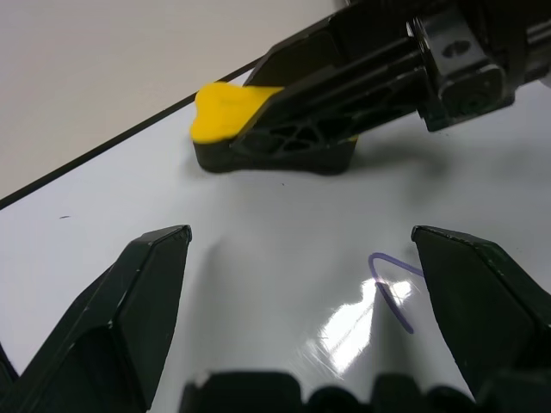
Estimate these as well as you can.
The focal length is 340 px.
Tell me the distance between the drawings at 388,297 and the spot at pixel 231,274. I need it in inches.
2.1in
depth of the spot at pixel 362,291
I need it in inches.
4.6in
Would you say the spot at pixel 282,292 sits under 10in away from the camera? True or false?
True
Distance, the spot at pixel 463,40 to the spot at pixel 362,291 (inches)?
3.2in
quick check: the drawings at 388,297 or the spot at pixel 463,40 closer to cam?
The spot at pixel 463,40
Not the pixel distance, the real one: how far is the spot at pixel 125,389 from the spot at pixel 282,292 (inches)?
2.4in
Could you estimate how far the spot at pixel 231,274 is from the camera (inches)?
4.7in
